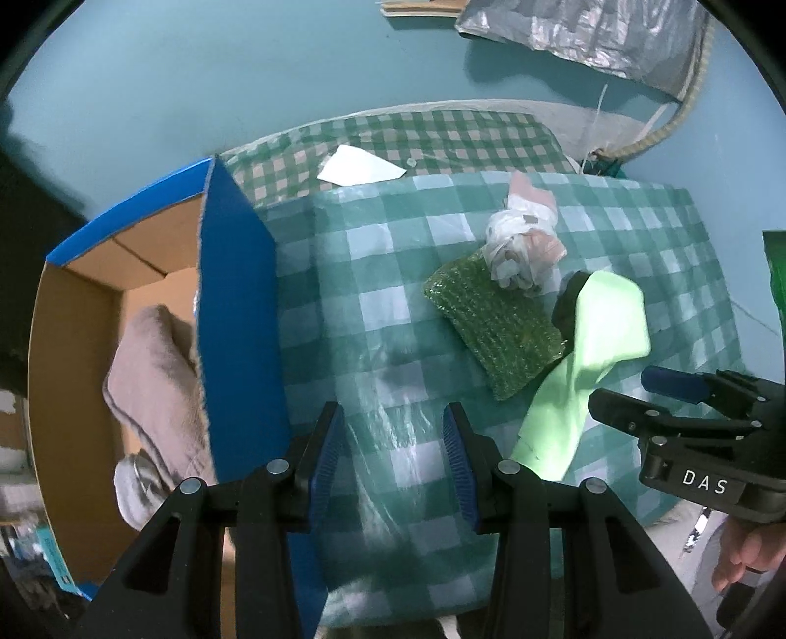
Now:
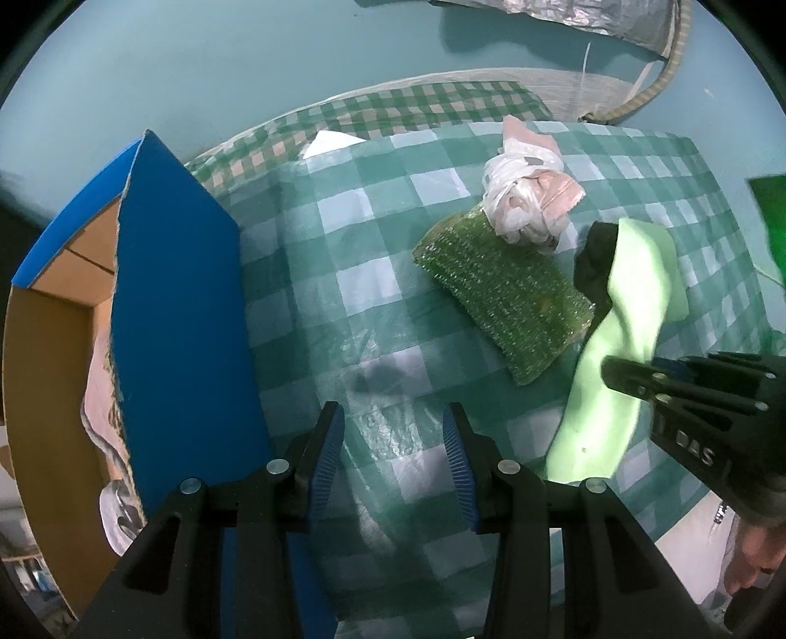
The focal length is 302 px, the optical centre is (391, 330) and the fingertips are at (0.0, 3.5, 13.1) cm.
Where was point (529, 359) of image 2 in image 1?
[507, 380]
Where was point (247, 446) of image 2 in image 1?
[275, 430]
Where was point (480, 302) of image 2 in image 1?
[472, 331]
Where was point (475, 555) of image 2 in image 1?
[451, 538]
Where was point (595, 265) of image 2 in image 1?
[567, 308]
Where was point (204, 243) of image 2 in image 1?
[253, 258]
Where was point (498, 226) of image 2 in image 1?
[494, 273]
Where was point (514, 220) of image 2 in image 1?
[506, 270]
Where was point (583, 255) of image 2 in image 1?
[562, 298]
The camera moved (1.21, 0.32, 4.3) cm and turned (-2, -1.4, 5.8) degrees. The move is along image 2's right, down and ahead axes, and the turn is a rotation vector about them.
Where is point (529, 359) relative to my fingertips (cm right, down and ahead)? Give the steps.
Match in image 1: (507, 380)
Lens distortion: too large to triangulate
Estimated depth ≈ 15.8 cm
Right of the camera ≈ 7.9 cm
Down from the camera ≈ 1.6 cm
Offset = (right, down, depth) − fingertips = (7.9, 1.6, 15.8) − (0.0, 3.5, 13.1) = (7.9, -1.9, 2.7) cm
Between the fingers? no
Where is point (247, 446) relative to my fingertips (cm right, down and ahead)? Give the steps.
Match in image 1: (275, 430)
Lens distortion: too large to triangulate
Estimated depth ≈ 13.6 cm
Right of the camera ≈ -7.5 cm
Down from the camera ≈ 6.0 cm
Offset = (right, down, depth) − fingertips = (-7.5, 6.0, 13.6) − (0.0, 3.5, 13.1) = (-7.5, 2.5, 0.5) cm
Between the fingers? no
